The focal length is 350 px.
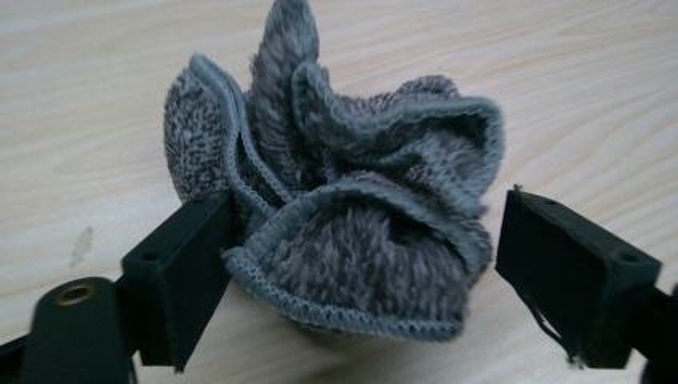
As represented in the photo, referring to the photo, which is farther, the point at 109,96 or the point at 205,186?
the point at 109,96

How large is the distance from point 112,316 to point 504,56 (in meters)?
0.22

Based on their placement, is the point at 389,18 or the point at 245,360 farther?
the point at 389,18

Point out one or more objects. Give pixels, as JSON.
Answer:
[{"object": "crumpled grey fleecy cloth", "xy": [352, 200]}]

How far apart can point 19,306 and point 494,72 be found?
243mm

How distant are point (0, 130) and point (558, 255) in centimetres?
22.4

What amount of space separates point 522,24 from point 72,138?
0.26 m

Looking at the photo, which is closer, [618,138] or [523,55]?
[618,138]

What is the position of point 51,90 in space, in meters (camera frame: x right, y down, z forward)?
(-0.142, -0.050, 0.170)

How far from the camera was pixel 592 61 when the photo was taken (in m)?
0.20

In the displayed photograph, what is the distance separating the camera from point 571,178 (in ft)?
0.55

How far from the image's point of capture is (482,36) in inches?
8.14

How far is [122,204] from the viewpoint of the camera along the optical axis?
0.15 m

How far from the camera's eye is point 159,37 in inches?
7.45

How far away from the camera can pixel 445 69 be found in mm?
193

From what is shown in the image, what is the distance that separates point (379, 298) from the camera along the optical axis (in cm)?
7.1

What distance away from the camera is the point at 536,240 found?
82mm

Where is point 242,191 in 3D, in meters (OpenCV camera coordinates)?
(-0.026, 0.000, 0.094)
